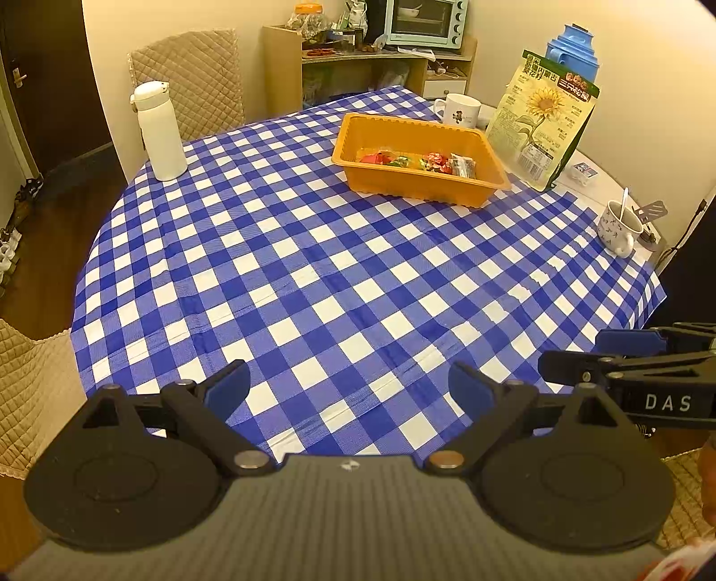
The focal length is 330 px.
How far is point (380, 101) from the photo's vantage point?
30.70 inches

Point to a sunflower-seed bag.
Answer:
[543, 120]

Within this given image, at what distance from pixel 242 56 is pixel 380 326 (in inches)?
54.88

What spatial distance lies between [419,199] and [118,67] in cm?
131.7

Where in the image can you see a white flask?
(159,132)

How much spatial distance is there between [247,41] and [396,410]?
150.0cm

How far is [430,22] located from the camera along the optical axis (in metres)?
1.145

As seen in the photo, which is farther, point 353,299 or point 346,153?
point 346,153

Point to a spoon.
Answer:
(623, 203)

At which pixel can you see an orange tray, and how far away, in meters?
(447, 131), 0.580 meters

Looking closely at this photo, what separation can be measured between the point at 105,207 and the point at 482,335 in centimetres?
229.2

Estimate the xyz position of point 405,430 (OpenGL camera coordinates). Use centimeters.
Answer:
(5.3, -13.9, -28.7)

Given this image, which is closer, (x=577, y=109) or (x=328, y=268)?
(x=328, y=268)

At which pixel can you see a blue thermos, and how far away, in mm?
(573,49), 444 mm

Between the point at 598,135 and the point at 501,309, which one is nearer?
the point at 501,309

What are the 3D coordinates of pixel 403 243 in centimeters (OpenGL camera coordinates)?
(7.3, 5.3, -44.7)

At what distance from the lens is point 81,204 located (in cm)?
173.3

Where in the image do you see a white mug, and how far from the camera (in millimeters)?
(461,109), 647 millimeters

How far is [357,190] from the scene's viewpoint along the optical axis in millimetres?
514

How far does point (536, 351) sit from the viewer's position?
1.135ft

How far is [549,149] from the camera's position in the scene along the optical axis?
524 millimetres

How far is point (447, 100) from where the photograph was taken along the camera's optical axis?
662 mm

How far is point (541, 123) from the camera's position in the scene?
0.526 meters
